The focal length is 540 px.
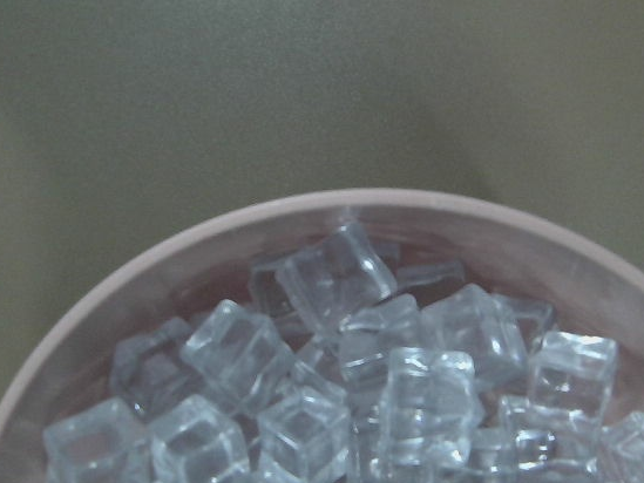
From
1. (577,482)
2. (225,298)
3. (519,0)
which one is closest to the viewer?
(577,482)

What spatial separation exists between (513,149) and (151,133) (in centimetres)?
14.4

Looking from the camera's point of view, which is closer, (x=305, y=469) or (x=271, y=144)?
(x=305, y=469)

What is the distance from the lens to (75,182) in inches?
8.87

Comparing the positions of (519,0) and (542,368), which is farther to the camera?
(519,0)

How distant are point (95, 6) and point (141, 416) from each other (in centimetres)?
16.1

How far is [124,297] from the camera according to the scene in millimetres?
169

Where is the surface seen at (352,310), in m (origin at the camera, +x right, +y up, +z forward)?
(0.009, -0.020, 0.161)

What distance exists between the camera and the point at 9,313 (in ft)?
0.760

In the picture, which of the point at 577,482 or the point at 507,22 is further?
the point at 507,22

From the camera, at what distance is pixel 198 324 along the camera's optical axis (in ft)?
0.563

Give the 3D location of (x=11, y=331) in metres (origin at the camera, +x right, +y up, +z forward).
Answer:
(-0.130, -0.038, 0.232)

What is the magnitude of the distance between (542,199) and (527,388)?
0.085m

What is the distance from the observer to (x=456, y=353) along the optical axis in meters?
0.157

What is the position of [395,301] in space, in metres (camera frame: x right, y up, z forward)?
(0.022, -0.018, 0.161)

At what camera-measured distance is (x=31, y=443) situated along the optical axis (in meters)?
0.145

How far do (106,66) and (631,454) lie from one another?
0.747 feet

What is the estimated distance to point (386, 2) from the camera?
0.687ft

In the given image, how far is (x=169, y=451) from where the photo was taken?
0.508 feet

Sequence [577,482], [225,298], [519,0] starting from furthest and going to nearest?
[519,0], [225,298], [577,482]

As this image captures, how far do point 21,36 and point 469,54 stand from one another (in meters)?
0.179

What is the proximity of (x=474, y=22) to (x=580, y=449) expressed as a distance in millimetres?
155

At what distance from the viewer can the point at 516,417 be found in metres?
0.153
